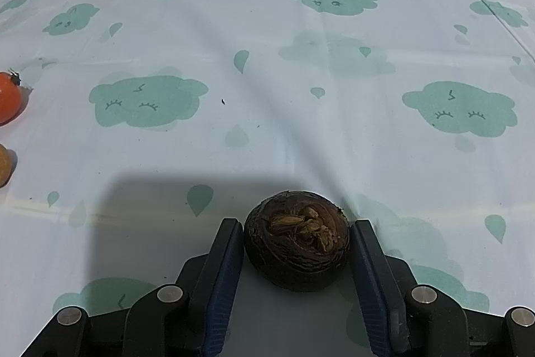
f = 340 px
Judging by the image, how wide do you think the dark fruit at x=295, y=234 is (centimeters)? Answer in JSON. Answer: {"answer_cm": 3.5}
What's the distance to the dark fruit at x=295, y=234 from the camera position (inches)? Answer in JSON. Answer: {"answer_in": 4.3}
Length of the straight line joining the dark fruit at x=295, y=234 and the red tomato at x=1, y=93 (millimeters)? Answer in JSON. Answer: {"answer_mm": 196}
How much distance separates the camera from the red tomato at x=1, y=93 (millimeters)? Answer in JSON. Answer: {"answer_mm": 155}
